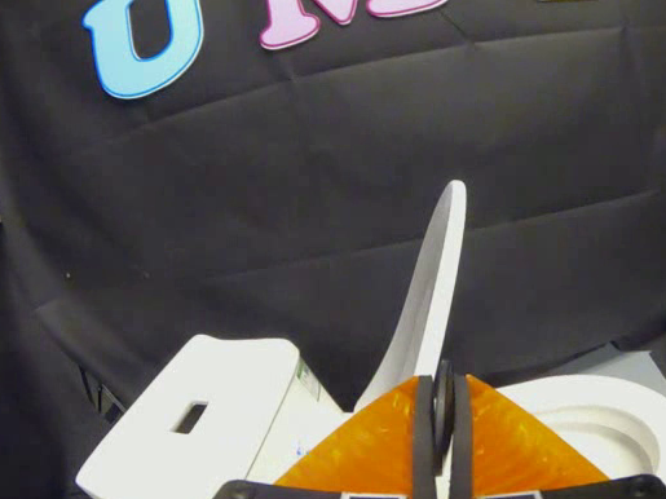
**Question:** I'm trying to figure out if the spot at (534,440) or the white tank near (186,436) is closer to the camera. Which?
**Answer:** The spot at (534,440).

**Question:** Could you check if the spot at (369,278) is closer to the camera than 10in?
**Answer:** Nope.

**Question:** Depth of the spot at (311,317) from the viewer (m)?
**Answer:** 0.864m.

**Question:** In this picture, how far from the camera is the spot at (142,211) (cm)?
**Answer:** 83.2cm.

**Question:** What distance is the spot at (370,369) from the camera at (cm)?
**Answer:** 90.1cm.

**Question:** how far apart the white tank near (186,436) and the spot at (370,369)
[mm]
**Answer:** 570mm.

